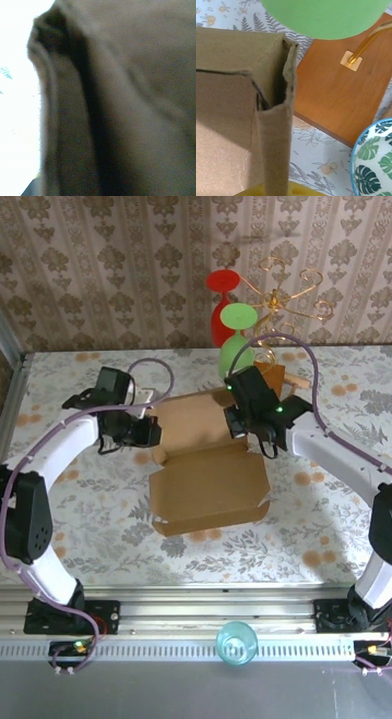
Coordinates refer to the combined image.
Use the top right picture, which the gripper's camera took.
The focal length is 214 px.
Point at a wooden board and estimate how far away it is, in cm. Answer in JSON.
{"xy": [338, 90], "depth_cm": 28.0}
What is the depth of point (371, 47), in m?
0.302
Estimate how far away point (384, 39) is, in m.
0.307
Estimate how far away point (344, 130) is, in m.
0.266
